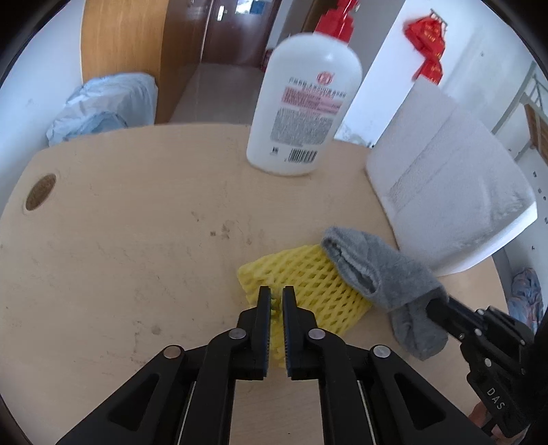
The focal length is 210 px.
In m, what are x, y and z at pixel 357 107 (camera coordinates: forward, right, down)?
(1.177, 0.568, -0.911)

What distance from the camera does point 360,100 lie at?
1.128 m

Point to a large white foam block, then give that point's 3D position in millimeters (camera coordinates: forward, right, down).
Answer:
(449, 185), at (135, 155, -47)

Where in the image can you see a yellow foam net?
(309, 281)

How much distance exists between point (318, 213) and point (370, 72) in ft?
4.526

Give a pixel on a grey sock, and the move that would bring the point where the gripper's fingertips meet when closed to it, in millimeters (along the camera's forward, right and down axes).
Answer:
(384,274), offset (-3, 74, -10)

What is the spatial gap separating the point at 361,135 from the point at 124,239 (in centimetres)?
170.6

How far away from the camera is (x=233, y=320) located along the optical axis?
0.130m

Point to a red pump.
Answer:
(335, 25)

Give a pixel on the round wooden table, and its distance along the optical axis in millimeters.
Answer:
[137, 239], 139 millimeters

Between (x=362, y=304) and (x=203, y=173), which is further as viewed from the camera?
(x=203, y=173)

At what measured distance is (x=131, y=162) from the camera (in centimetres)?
17.5

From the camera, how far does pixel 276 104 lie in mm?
143

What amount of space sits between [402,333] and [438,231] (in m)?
0.098

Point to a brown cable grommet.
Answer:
(41, 192)

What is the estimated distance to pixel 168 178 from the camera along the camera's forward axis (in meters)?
0.175

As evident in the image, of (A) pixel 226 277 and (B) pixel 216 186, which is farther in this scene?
(B) pixel 216 186

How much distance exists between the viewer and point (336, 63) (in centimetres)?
11.0

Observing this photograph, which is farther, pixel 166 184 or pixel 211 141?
pixel 211 141

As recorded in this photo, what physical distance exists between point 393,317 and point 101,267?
242 mm

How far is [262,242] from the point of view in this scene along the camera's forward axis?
167 millimetres

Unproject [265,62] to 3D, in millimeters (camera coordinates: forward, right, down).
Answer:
(2459, -148, -2785)

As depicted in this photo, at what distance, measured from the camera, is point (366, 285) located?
0.433 ft
